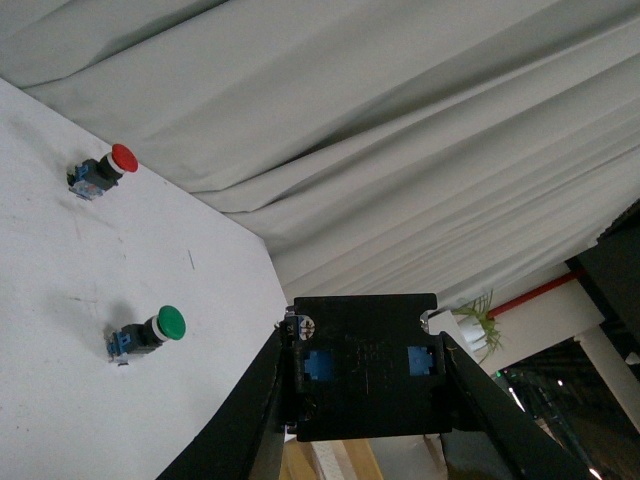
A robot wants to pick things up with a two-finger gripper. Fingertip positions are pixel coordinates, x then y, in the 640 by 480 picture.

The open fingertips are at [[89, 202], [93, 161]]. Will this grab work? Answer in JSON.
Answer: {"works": false, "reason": "finger_hits_object"}

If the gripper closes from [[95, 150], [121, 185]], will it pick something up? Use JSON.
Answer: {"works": true}

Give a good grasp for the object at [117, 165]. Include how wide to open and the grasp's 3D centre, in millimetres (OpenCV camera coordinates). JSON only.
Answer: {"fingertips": [[85, 149], [128, 190]], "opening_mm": 66, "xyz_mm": [-255, -90, 476]}

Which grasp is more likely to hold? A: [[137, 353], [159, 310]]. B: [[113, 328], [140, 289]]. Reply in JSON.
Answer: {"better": "A", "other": "misses"}

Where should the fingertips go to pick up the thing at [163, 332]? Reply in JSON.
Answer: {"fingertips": [[137, 308], [163, 358]]}

